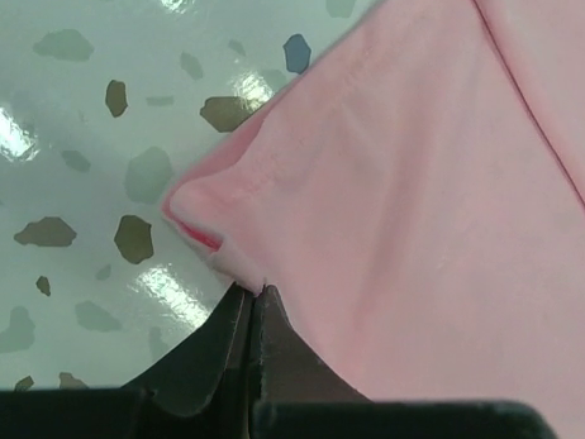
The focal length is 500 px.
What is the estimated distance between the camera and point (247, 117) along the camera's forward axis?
206mm

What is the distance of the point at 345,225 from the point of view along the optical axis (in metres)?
0.227

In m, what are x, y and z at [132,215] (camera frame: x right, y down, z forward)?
(-0.066, -0.002, 0.202)

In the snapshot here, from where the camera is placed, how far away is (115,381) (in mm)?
216

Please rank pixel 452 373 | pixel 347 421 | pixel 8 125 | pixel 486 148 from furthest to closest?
pixel 452 373, pixel 486 148, pixel 8 125, pixel 347 421

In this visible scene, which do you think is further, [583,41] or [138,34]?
[583,41]

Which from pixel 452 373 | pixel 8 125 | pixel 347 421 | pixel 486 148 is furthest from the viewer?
pixel 452 373

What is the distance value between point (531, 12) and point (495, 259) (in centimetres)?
12.1

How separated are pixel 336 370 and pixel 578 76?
0.189 meters

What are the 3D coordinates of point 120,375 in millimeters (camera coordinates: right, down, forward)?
(-76, 69, 216)

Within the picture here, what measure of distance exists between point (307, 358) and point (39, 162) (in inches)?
5.85

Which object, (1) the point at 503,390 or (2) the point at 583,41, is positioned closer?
(2) the point at 583,41

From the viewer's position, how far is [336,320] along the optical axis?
0.237 metres

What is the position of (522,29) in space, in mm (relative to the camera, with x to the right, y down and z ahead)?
(108, -89, 232)

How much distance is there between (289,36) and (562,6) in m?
0.136

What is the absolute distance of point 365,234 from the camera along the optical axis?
0.758 ft

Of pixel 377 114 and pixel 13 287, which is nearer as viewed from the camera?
pixel 13 287

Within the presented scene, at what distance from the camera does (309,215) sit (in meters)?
0.221

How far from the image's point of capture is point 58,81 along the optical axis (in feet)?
0.602

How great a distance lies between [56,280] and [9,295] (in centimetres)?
1.9

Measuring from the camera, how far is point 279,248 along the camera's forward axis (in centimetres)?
22.0

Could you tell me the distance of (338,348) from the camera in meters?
0.241

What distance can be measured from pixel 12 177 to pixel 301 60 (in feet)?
0.410
